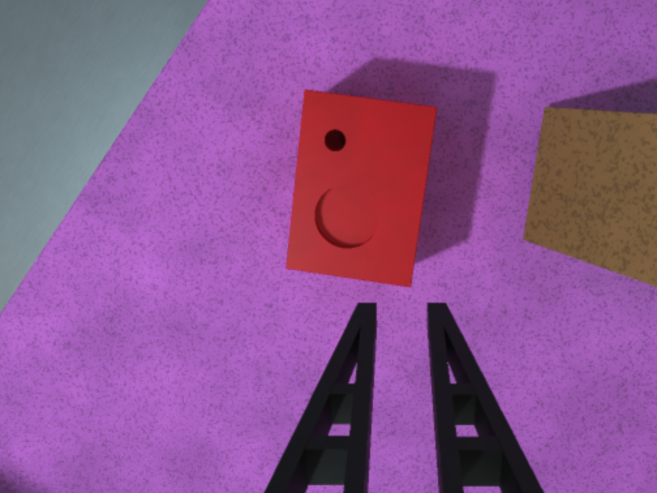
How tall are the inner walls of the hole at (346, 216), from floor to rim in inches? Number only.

0.2

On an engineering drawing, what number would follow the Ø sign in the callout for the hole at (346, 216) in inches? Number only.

1.5

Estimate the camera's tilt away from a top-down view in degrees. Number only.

15

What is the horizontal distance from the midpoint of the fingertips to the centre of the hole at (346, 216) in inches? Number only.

1.9

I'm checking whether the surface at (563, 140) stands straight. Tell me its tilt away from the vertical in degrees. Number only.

32

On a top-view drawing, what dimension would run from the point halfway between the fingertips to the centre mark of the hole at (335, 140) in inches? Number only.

2.3

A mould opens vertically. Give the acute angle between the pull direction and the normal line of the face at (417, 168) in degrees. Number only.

0

